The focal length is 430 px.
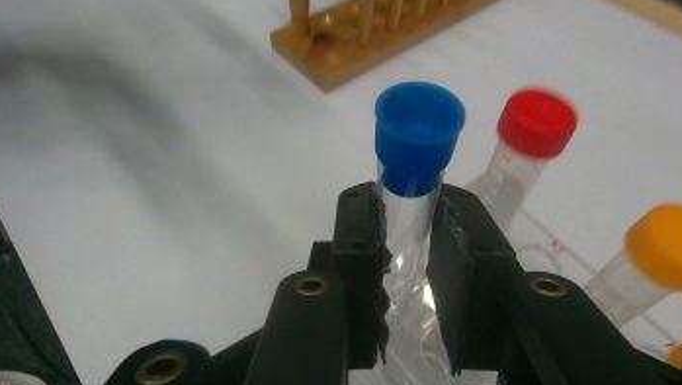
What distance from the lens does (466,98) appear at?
12.16 inches

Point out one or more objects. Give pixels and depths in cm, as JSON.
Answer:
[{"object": "wooden rack", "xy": [409, 22], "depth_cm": 33.3}, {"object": "blue-capped tube", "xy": [419, 131], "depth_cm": 6.7}]

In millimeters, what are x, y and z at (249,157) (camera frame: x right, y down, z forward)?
(-58, -22, 272)

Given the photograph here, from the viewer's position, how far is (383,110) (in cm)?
6.5

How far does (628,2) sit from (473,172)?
0.332m

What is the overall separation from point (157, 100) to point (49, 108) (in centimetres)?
6.9

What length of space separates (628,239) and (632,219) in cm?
17.0

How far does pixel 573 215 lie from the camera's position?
0.249m

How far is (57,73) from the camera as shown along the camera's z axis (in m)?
0.315

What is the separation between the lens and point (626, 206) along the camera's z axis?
254 millimetres

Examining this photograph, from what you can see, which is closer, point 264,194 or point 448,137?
point 448,137

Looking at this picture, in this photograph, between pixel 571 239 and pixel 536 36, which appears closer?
pixel 571 239

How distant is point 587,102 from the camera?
0.310 metres

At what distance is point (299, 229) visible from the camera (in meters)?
0.241

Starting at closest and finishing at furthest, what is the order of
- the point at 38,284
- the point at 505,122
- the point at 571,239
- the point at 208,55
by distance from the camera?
the point at 505,122 < the point at 38,284 < the point at 571,239 < the point at 208,55

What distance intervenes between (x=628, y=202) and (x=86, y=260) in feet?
1.035

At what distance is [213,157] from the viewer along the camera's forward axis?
0.271 metres

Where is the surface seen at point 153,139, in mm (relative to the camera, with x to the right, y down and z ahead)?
(-120, -34, 279)
